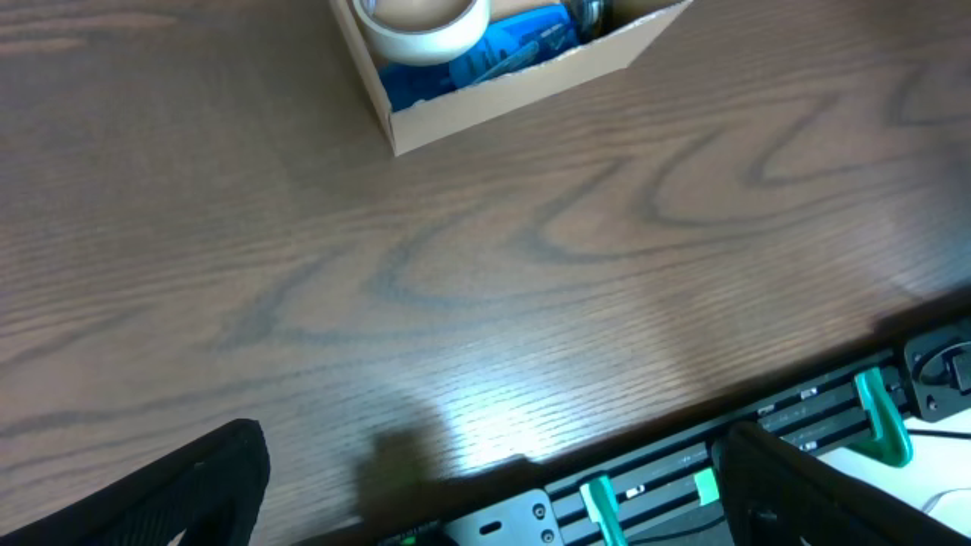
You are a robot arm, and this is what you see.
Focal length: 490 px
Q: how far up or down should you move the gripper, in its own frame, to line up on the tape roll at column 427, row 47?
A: up 6.5 centimetres
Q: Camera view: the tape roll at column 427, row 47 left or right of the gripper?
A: left
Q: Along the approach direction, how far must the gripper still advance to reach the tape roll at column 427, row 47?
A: ~27.6 centimetres
